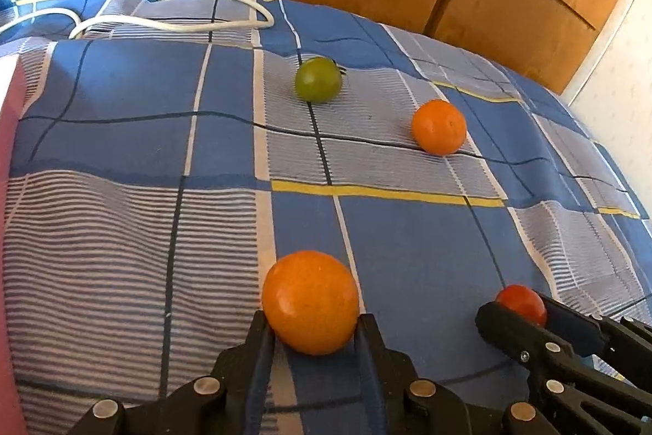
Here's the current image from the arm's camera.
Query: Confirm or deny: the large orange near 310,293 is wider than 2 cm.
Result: Yes.
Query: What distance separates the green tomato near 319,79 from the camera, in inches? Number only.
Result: 8.3
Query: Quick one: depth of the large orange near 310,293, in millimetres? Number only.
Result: 103
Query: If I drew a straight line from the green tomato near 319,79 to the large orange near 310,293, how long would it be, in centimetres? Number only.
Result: 16.1
